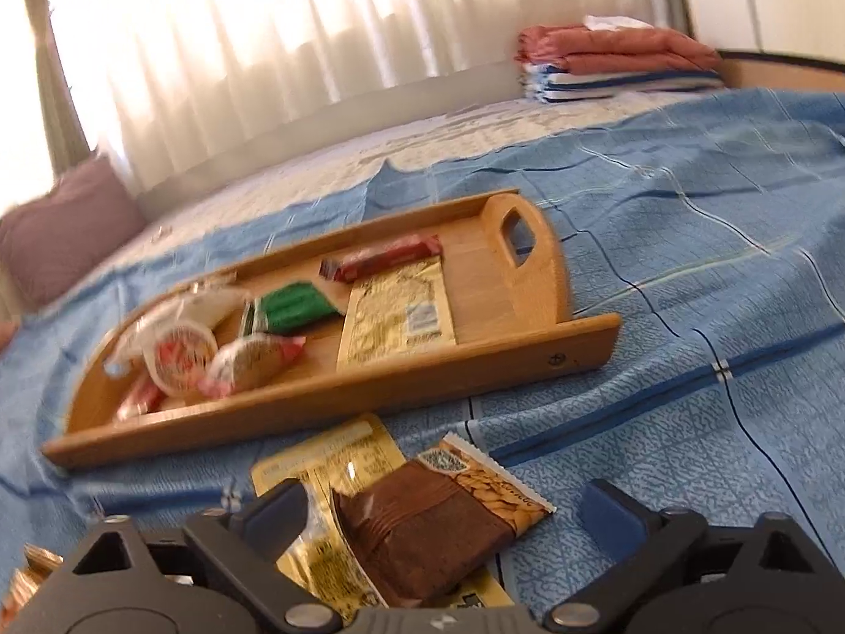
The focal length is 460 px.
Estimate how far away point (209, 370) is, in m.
0.24
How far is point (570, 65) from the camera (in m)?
0.96
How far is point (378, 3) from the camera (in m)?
1.11
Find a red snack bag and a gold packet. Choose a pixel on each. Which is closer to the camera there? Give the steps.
Red snack bag: pixel (370, 261), depth ≈ 32.8 cm
Gold packet: pixel (397, 309), depth ≈ 27.2 cm
Compare the depths: 27.2 < 32.8
Closer: gold packet
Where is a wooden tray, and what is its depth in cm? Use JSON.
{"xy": [526, 334], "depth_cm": 19.5}
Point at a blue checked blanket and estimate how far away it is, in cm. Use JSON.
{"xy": [744, 309], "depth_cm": 17.8}
